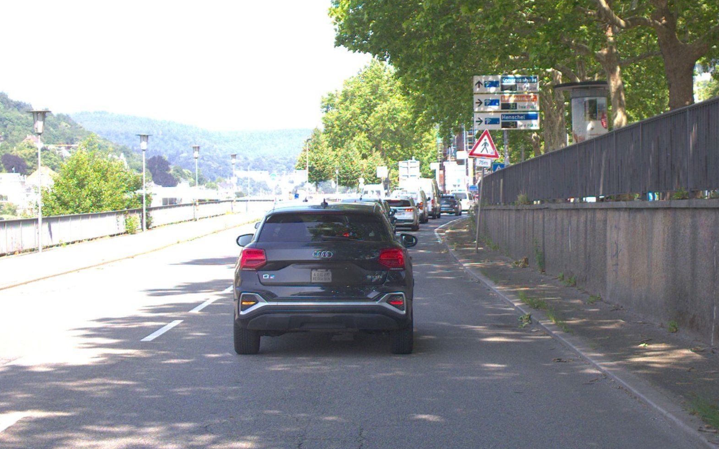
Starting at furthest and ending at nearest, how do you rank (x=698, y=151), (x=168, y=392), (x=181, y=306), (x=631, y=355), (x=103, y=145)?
(x=103, y=145)
(x=181, y=306)
(x=698, y=151)
(x=631, y=355)
(x=168, y=392)

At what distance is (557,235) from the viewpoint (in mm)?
30038

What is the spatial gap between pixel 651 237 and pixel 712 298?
3850mm

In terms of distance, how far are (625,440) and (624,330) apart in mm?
7712

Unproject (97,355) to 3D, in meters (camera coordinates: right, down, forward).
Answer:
(-2.61, 1.29, 15.69)

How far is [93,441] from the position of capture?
32.7 feet

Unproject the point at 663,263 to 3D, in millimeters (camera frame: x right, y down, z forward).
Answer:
(3584, 460, 18521)

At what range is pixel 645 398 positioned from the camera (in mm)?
12070

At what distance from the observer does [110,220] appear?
58224mm

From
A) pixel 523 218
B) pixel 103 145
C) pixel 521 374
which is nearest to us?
pixel 521 374

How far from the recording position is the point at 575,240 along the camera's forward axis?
2709 centimetres

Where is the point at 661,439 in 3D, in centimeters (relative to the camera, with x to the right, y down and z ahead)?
(194, 138, 1011)

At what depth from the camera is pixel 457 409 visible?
11.5m

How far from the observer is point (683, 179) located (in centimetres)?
1817

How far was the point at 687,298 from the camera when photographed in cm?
1698

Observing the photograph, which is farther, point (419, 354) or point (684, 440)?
point (419, 354)

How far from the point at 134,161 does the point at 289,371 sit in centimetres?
5783

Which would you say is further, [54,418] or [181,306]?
[181,306]

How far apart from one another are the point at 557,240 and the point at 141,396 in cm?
1862

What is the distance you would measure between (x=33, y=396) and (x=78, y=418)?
1289 millimetres

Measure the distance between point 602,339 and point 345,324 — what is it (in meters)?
3.01

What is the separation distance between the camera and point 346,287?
1490cm

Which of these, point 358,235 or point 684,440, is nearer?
point 684,440
